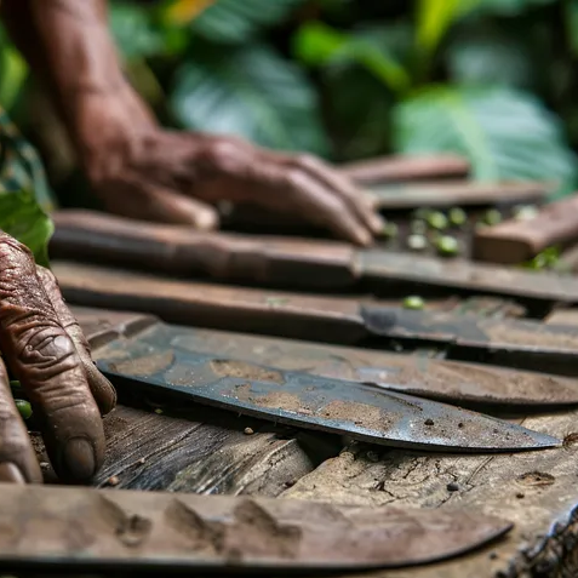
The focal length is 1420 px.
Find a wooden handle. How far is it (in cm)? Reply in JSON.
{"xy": [212, 304], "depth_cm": 70.1}
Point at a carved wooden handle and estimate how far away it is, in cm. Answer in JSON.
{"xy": [564, 221], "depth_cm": 86.2}
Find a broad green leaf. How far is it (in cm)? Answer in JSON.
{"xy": [488, 132], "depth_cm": 127.9}
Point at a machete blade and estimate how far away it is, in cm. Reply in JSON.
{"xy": [96, 528], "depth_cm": 49.9}
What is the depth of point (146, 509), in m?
0.509
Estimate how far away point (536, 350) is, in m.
0.664
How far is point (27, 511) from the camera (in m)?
0.501
